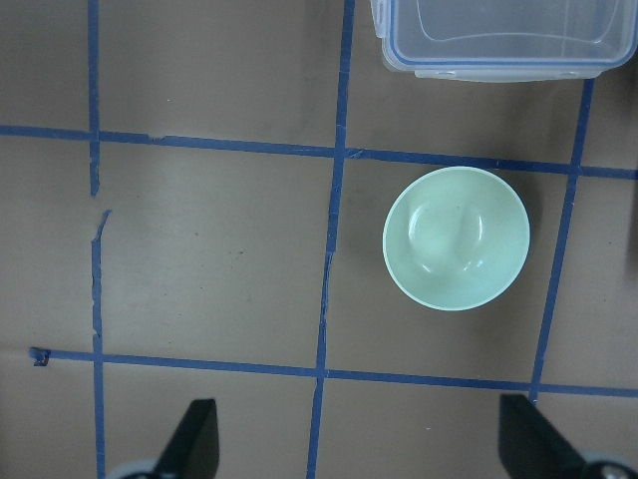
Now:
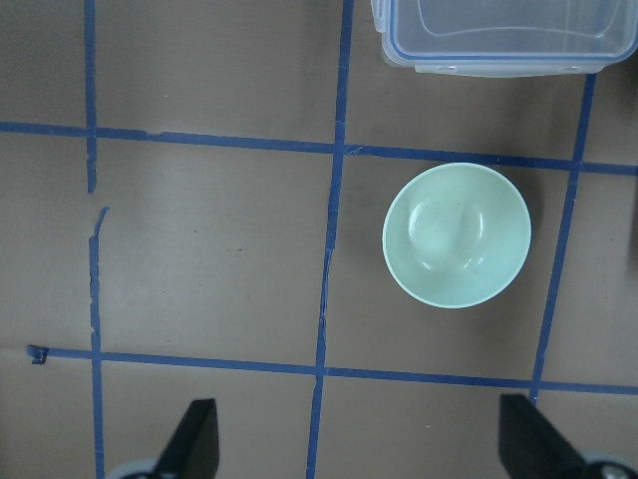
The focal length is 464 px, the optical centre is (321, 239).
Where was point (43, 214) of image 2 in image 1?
[46, 216]
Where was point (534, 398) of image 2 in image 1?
[534, 400]
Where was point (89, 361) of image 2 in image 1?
[90, 363]
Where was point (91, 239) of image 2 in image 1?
[93, 241]
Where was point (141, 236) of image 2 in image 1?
[143, 238]
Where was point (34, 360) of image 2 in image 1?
[36, 362]
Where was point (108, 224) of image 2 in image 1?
[110, 226]
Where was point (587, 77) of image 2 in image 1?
[585, 82]
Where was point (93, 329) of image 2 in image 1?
[95, 331]
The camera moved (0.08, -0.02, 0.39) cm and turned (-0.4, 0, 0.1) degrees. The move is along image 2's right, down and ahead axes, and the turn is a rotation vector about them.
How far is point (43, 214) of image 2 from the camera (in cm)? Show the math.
Match in image 1: (46, 216)
Lens distortion: small
Without the rotation = (46, 216) rotated by (0.4, 0, -0.1) degrees = (46, 213)
Parallax in x = 46 - 43 = 3 px, too small to triangulate
Depth by eye ≈ 47.5 cm
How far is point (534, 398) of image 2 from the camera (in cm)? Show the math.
Match in image 1: (534, 400)
Lens distortion: small
Without the rotation = (534, 400) rotated by (0.4, 0, -0.1) degrees = (534, 396)
Parallax in y = 396 - 398 = -2 px, too small to triangulate
Depth by eye ≈ 51.4 cm
